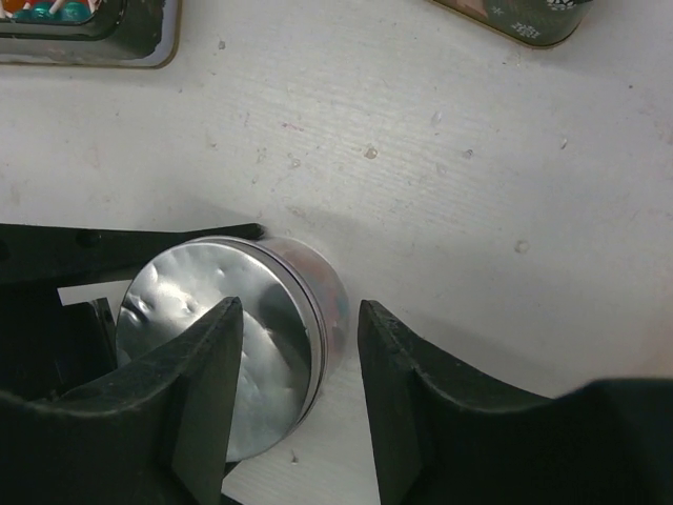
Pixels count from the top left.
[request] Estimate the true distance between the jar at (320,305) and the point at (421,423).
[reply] ~9.4 cm
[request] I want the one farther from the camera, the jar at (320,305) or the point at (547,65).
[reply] The point at (547,65)
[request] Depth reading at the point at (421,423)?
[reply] ~7.4 cm
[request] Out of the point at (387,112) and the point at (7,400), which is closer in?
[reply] The point at (7,400)
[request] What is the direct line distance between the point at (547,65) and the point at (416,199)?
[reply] ~7.7 cm
